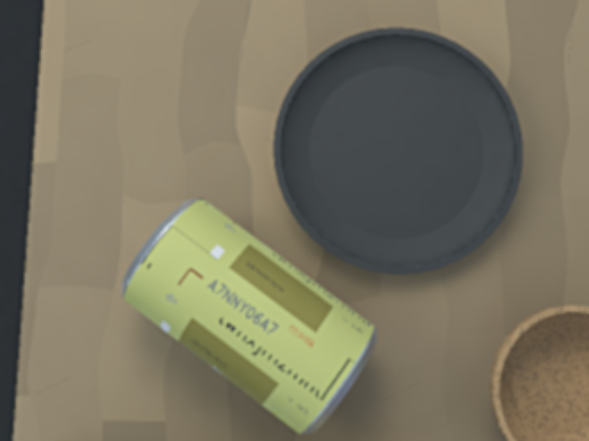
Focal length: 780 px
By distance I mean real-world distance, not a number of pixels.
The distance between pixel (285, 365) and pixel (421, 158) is 0.148 metres.
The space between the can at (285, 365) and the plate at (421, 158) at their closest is 0.022 metres.
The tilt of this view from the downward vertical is 5 deg.
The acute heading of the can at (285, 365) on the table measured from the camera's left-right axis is 37 deg.
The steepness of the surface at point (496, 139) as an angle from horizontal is 19 deg.
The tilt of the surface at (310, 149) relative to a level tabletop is 6 deg.
